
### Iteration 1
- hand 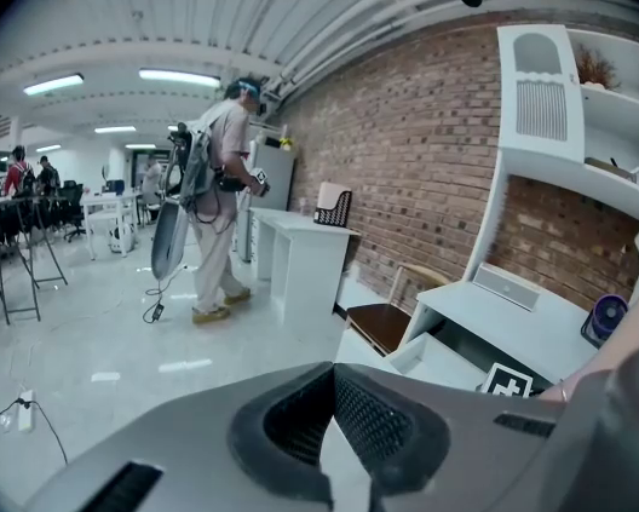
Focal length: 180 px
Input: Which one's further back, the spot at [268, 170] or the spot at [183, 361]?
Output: spot at [268, 170]
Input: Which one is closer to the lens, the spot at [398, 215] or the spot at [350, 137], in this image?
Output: spot at [398, 215]
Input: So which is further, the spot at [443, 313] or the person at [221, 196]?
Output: person at [221, 196]
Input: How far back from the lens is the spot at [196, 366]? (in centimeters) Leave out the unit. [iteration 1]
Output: 81.2
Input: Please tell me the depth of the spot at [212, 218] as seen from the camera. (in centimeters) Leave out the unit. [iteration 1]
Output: 101.1

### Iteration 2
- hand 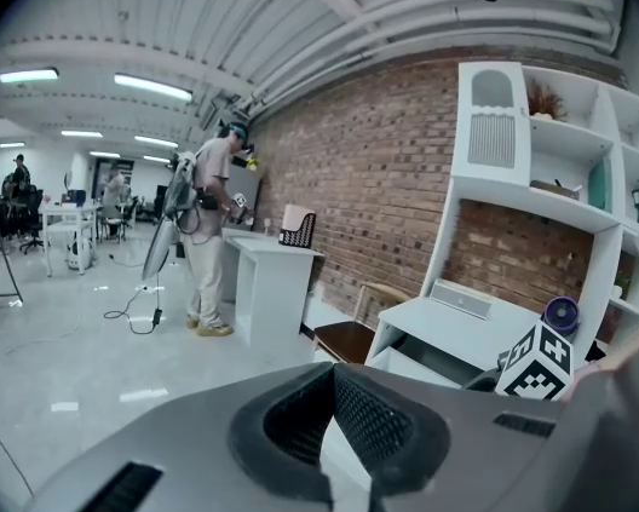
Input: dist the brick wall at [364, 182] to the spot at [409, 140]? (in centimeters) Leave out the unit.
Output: 42.4
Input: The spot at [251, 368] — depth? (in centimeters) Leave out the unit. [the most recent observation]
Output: 101.0
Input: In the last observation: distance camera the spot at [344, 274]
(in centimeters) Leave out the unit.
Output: 133.7
